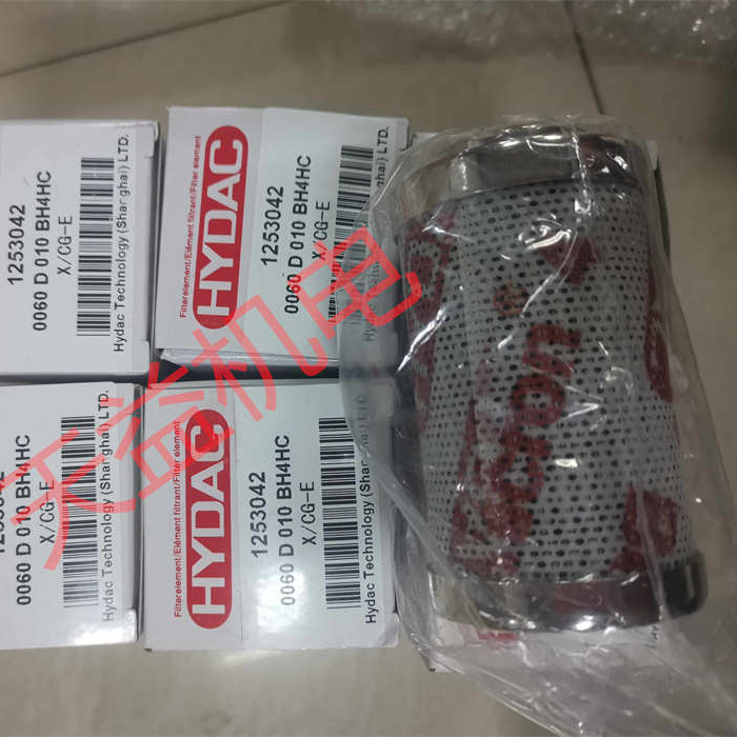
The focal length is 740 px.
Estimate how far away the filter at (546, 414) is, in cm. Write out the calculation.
Opposite edges: (510, 148), (574, 626)
Real span ≈ 9.8 cm
Span in the image = sqrt((574 - 510)^2 + (626 - 148)^2) = 482 px
Depth = focal length * real span / span in the image = 740 * 9.8 / 482 = 15.0 cm
